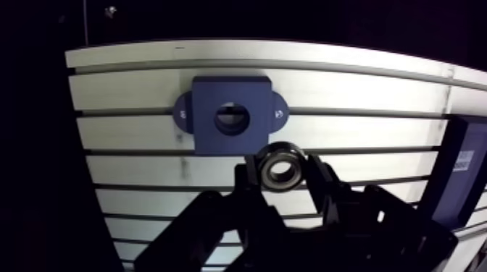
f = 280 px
Operator: I'd like to know the width of the housing at pixel <206, 119>. Give it in inches. Digits only.
Robot: 3.1
Operator: What does the housing at pixel <206, 119> measure lengthwise (inches)? Digits only.
Robot: 4.7
